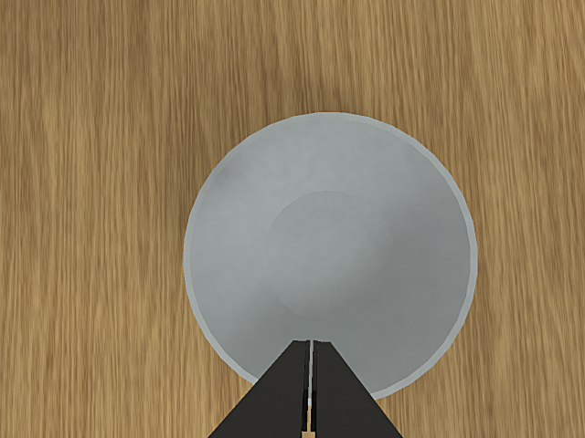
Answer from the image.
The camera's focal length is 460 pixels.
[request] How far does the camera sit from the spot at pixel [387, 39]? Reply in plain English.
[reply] 0.246 meters from the camera.
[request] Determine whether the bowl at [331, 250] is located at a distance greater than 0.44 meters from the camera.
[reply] no
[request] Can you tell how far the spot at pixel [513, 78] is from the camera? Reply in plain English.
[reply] Looks like 0.238 meters.
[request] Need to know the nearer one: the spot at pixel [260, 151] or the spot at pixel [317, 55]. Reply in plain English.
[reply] The spot at pixel [260, 151].
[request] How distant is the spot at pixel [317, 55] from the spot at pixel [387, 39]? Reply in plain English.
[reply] Around 0.038 meters, point to point.
